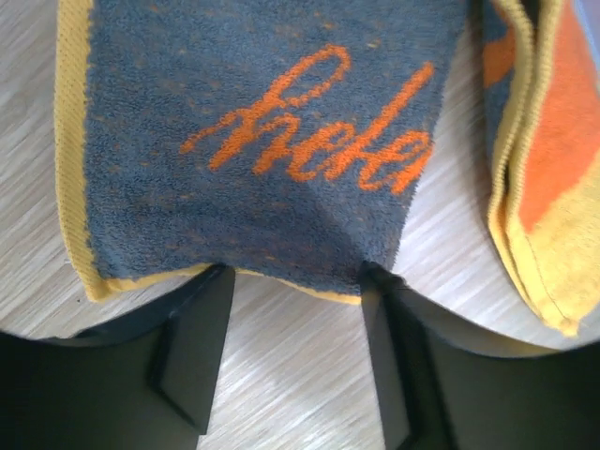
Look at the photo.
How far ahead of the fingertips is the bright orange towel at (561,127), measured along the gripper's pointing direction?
4.7 cm
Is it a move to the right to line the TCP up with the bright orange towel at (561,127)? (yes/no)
yes
